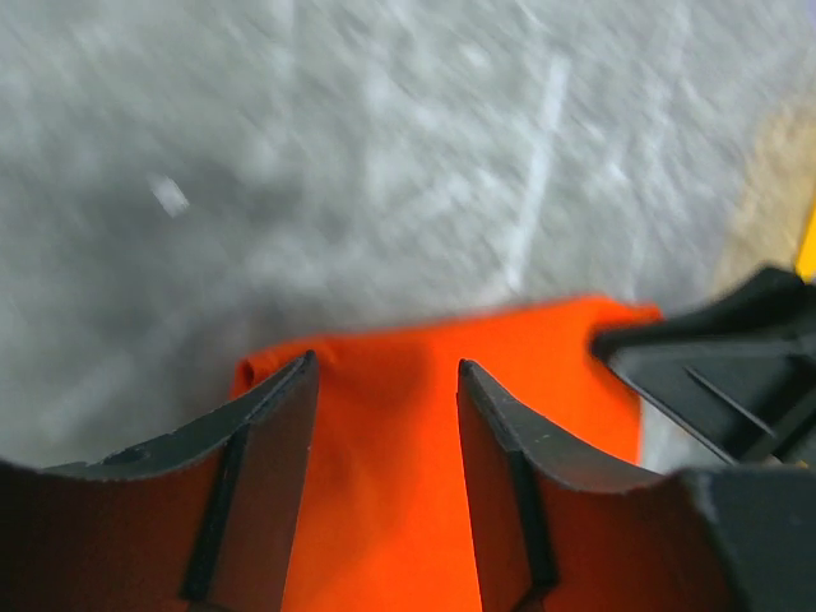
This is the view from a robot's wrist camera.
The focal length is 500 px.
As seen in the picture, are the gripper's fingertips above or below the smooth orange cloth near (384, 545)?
above
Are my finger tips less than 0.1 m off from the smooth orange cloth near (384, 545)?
yes
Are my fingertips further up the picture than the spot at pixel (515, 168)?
no
